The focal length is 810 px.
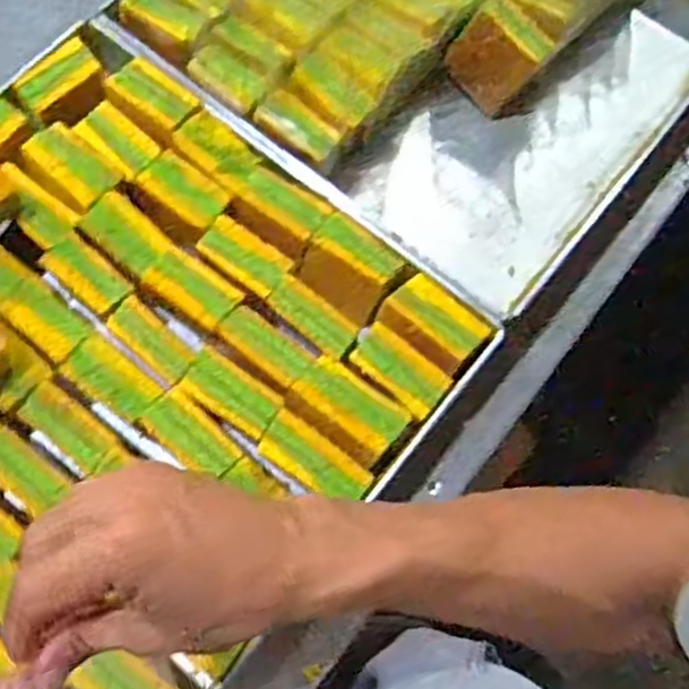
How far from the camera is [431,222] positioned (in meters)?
0.732

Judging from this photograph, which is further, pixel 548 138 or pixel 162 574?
pixel 548 138

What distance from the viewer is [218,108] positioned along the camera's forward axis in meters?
0.662

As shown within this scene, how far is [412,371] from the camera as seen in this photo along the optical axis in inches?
23.84

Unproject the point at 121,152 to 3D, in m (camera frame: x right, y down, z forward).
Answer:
(-0.181, -0.156, 0.634)

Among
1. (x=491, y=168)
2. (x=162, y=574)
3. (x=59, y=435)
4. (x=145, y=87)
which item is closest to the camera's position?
(x=162, y=574)

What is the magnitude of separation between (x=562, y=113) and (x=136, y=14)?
40.1 cm

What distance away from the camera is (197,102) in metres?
0.660

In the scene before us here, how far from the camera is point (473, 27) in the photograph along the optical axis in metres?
0.725

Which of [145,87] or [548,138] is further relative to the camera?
[548,138]

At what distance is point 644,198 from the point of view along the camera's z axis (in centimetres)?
76.9

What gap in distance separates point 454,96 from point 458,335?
10.13 inches

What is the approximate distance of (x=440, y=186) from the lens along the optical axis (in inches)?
29.40

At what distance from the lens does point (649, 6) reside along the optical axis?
0.836m

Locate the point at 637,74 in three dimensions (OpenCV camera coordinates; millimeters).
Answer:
(278, -263, 823)

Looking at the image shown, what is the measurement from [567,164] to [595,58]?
0.374ft

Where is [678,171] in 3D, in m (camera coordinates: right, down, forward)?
(0.298, -0.158, 0.779)

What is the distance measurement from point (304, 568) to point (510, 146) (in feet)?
1.763

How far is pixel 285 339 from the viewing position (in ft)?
1.978

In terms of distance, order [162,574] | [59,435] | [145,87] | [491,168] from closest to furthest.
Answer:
[162,574], [59,435], [145,87], [491,168]

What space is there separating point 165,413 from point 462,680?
276 millimetres

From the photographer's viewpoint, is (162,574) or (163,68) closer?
(162,574)

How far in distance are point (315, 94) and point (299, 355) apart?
0.229 meters
